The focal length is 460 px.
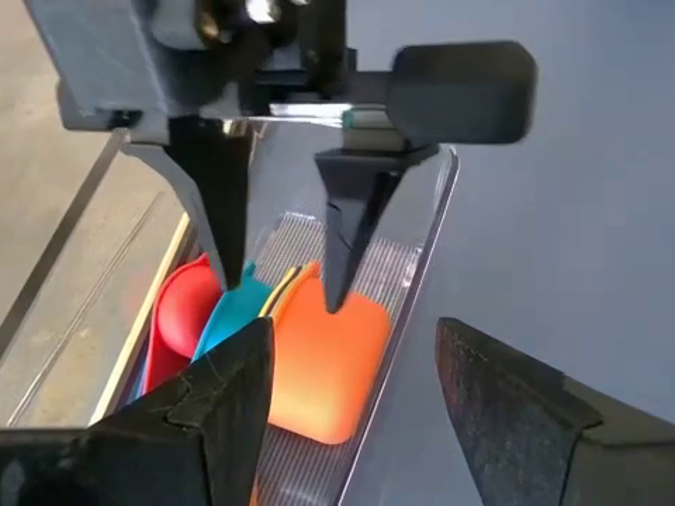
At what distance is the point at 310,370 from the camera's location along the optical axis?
9.08 inches

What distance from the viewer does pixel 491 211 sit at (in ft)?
1.08

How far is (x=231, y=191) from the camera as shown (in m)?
0.22

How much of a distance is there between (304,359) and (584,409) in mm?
178

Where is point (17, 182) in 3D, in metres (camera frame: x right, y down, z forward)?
(-1.183, -0.262, 1.615)

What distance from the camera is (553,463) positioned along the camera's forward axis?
0.209ft

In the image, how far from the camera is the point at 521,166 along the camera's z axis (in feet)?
1.13

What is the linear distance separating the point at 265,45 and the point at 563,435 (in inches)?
5.55

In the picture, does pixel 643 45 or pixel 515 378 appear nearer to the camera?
pixel 515 378

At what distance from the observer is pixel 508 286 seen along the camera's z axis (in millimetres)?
300

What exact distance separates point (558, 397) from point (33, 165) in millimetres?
2001

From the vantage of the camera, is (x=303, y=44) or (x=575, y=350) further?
(x=575, y=350)

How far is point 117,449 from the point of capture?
0.123 feet

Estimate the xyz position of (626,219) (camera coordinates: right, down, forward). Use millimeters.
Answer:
(191, -22, 310)

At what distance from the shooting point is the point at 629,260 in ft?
0.97

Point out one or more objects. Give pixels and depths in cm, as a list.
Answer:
- cups [281, 287]: 24.5 cm

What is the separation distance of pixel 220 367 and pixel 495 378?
4.7 cm

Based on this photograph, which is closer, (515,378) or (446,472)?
(515,378)
